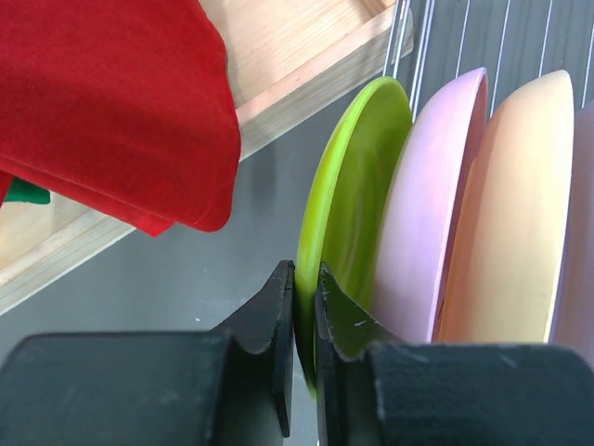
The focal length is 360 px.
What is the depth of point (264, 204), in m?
0.353
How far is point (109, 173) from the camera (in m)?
0.177
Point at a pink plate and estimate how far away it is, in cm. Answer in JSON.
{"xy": [423, 203], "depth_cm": 11.3}
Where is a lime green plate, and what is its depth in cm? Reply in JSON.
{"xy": [343, 216], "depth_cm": 17.8}
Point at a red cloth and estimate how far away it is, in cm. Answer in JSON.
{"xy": [118, 120], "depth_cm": 17.6}
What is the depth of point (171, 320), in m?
0.367
